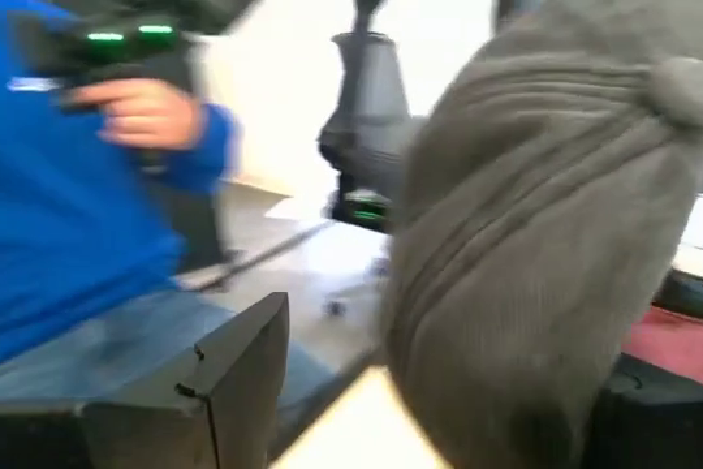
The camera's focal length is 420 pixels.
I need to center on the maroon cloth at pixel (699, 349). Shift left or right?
Right
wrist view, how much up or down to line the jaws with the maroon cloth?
0.124 m down
